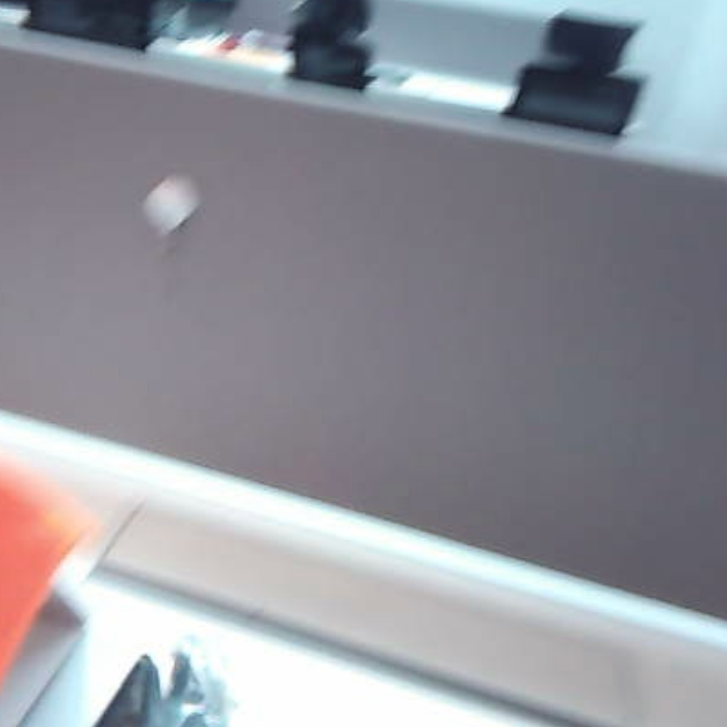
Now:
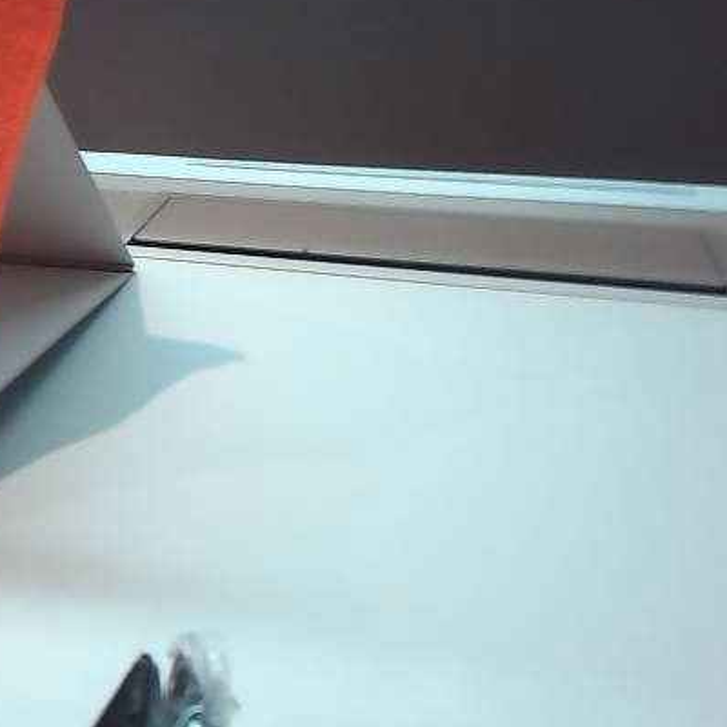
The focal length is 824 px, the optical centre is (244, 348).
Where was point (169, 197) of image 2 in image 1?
[138, 508]
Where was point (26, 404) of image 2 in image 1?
out of view
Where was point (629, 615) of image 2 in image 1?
out of view
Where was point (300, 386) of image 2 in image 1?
out of view
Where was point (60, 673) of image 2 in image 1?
out of view
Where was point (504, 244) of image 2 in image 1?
[441, 634]
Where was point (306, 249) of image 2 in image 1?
[257, 612]
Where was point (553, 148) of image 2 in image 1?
[498, 533]
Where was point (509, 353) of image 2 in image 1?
out of view
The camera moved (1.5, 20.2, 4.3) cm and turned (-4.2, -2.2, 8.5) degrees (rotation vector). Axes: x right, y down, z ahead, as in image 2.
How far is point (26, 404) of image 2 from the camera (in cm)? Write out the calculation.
In image 1: out of view, so can't triangulate
Depth by eye: about 40.0 cm
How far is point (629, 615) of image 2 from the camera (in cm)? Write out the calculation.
In image 1: out of view, so can't triangulate
Depth by eye: about 28.1 cm
